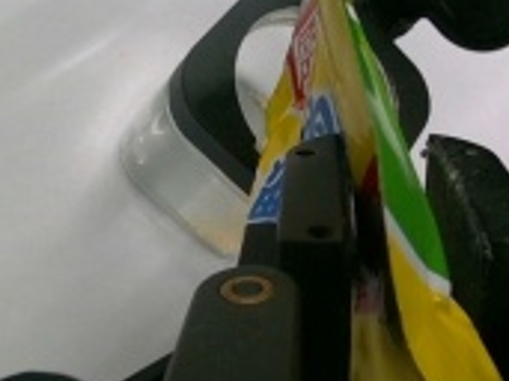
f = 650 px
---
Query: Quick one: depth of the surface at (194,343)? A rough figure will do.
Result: I'd estimate 66 millimetres.
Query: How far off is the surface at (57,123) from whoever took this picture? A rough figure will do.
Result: It's 251 millimetres away.
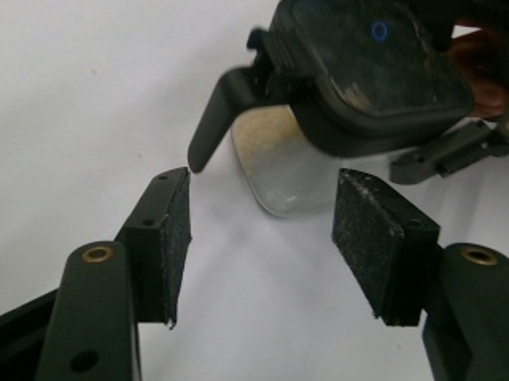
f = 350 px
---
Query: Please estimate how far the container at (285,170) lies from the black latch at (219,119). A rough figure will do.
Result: Around 76 millimetres.
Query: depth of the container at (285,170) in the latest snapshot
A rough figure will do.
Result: Around 208 millimetres.
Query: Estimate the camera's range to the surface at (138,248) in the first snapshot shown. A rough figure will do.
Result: Maybe 253 millimetres.
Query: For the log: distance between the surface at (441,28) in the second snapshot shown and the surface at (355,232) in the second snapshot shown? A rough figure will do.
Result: It's about 133 millimetres.
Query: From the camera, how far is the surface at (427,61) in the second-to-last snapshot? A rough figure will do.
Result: Estimated at 332 millimetres.
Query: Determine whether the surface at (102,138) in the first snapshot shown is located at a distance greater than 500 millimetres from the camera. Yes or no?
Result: No.
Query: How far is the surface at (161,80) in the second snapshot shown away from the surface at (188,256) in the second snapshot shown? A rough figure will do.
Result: Just about 116 millimetres.
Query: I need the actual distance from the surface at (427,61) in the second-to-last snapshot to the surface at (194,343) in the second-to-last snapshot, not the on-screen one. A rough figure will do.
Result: The distance is about 296 millimetres.
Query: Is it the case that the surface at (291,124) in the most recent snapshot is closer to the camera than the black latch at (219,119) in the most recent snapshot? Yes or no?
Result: No.
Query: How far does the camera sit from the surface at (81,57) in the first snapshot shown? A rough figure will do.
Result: About 259 millimetres from the camera.
